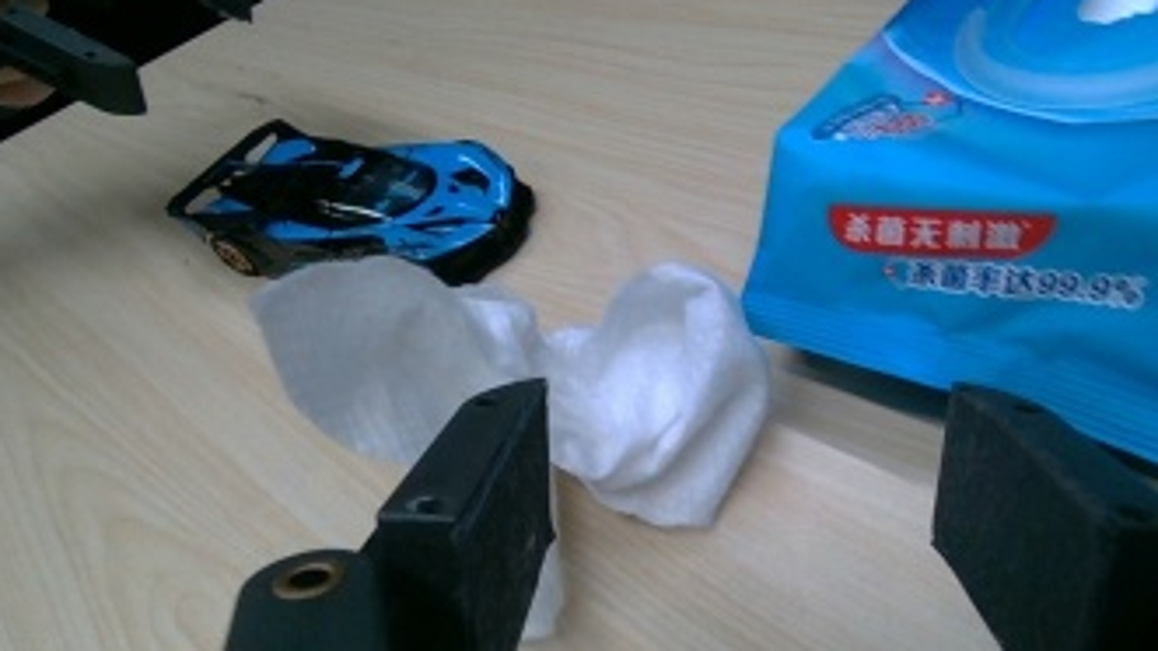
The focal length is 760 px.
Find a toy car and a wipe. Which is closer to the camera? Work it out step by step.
Toy car: pixel (302, 197), depth ≈ 29.9 cm
Wipe: pixel (390, 344), depth ≈ 15.4 cm
Compare the depths: 15.4 < 29.9
Closer to the camera: wipe
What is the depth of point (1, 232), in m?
0.41
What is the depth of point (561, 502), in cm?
20.3
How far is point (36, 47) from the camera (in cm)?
25.5
